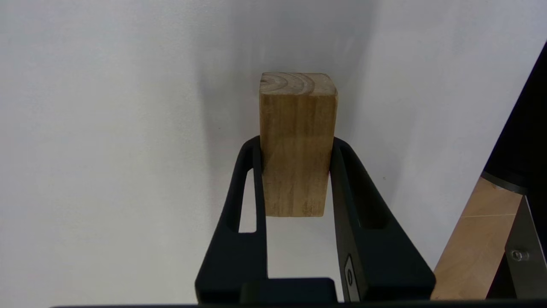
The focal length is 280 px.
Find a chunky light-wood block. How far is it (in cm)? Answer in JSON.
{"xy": [299, 95], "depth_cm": 9.9}
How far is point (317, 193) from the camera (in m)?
0.122
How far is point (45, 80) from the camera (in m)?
0.119
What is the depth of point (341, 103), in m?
0.141
